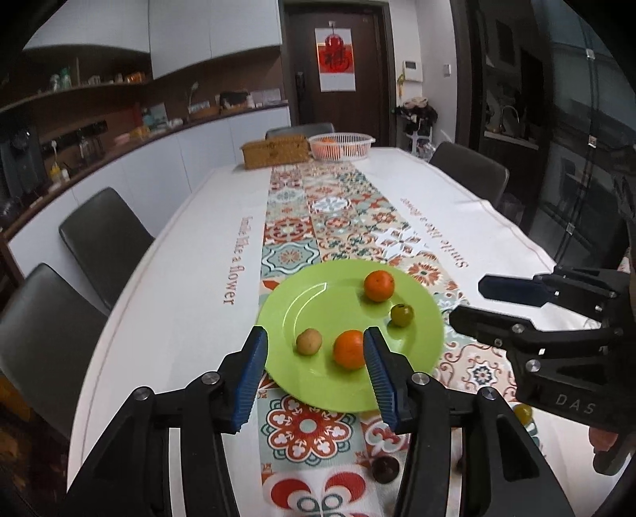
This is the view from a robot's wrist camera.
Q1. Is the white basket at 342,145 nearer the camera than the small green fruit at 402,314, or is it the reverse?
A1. the small green fruit

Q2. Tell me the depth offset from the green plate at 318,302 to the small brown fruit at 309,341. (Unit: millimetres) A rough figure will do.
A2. around -69 mm

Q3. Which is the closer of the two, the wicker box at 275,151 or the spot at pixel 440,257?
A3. the spot at pixel 440,257

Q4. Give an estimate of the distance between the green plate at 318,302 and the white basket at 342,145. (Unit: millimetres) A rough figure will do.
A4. around 702 mm

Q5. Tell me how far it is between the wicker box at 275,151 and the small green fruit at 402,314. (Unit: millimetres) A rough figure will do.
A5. around 809 mm

